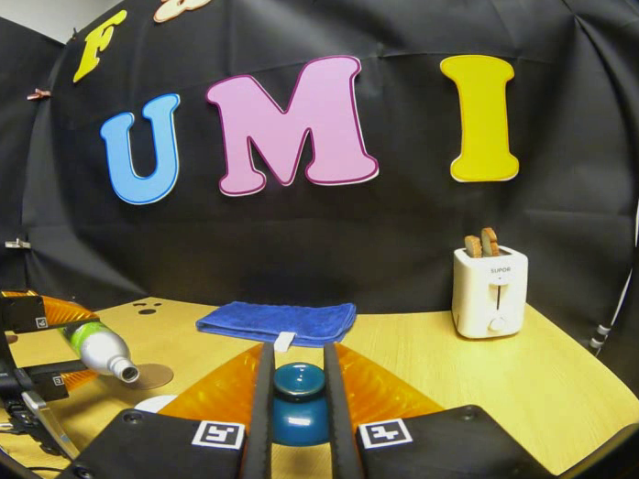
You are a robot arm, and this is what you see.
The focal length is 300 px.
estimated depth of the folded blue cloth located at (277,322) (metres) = 0.652
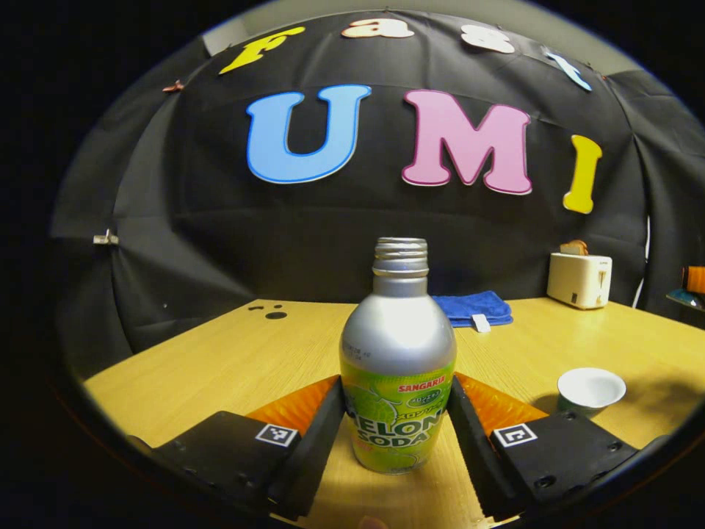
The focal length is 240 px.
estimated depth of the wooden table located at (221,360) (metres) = 0.295
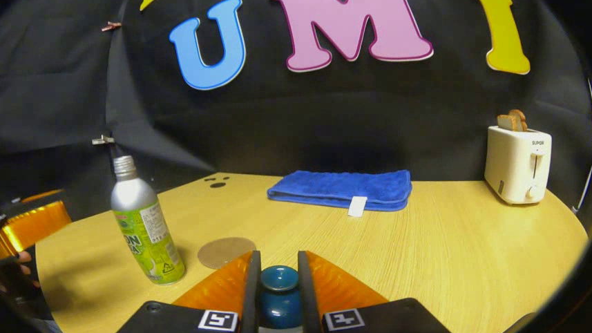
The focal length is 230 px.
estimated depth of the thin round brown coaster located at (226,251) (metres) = 0.336
